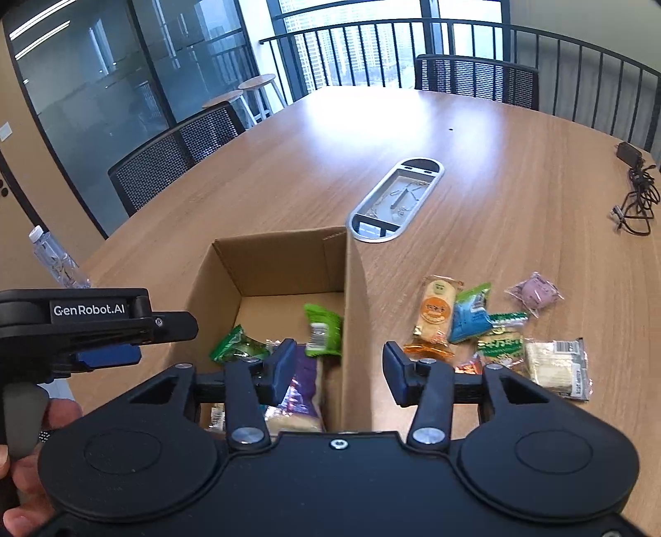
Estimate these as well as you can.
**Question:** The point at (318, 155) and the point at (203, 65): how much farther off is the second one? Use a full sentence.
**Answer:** The extra depth of the point at (203, 65) over the point at (318, 155) is 1.091 m.

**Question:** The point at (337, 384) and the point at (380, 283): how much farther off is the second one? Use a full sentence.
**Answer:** The extra depth of the point at (380, 283) over the point at (337, 384) is 0.083 m.

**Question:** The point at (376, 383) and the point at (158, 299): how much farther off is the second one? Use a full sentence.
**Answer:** The extra depth of the point at (158, 299) over the point at (376, 383) is 0.136 m.

